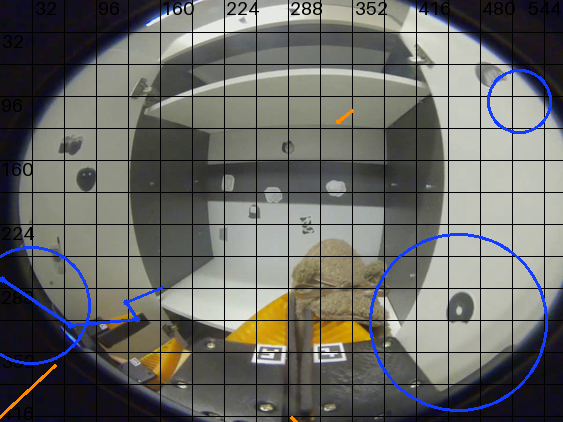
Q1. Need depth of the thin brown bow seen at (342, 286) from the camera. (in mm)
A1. Estimated at 115 millimeters.

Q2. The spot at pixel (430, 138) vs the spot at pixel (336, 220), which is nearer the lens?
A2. The spot at pixel (430, 138), by the look of it.

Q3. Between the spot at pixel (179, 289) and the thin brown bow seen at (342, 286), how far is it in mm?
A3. Around 408 millimeters, point to point.

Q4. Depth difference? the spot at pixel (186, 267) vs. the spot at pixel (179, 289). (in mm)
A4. About 66 millimeters further away.

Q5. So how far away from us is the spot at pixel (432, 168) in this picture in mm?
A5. Estimated at 185 millimeters.

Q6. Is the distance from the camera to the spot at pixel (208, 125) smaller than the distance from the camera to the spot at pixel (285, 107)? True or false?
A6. False

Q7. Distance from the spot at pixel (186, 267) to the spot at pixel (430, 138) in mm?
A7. About 591 millimeters.

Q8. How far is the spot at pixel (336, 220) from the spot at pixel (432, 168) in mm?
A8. roughly 297 millimeters

